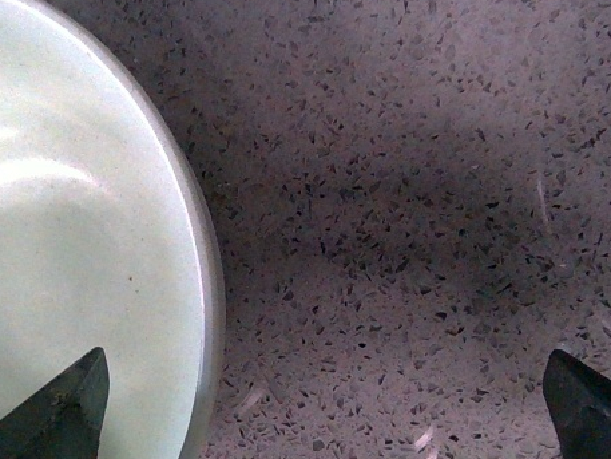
Question: Please tell me the depth of pixel (x=522, y=333) as seen from the camera. In cm, please.
Answer: 13.6 centimeters

Question: Find the depth of pixel (x=352, y=127). In cm, please.
Answer: 14.3 centimeters

Question: What's the length of the vector from pixel (x=336, y=355) to pixel (x=352, y=127) (cm)?
Answer: 6.0 centimeters

